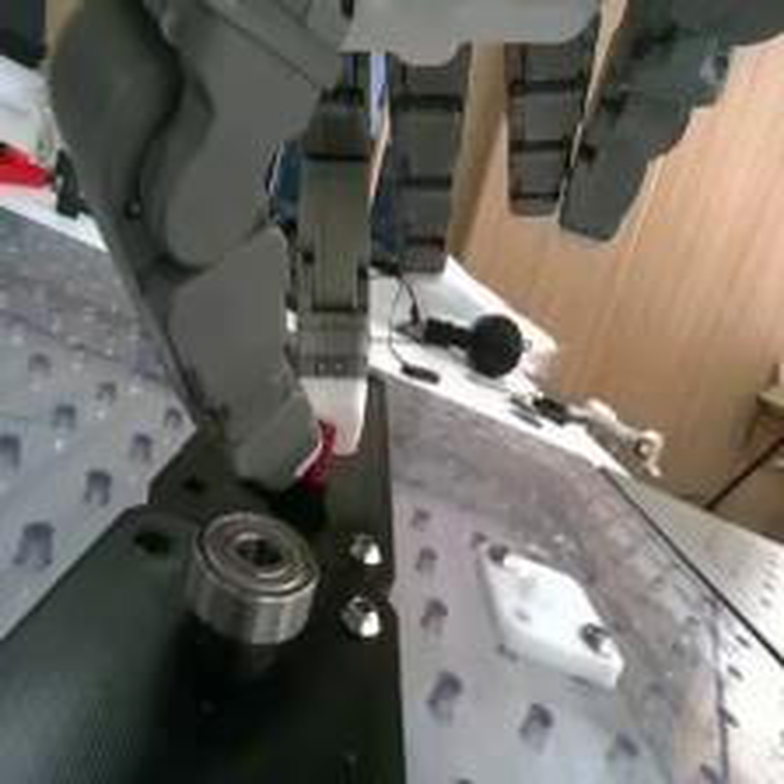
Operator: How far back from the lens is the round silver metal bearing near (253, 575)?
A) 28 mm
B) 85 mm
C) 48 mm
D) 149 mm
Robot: B
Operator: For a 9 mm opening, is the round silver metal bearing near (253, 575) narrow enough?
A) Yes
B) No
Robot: B
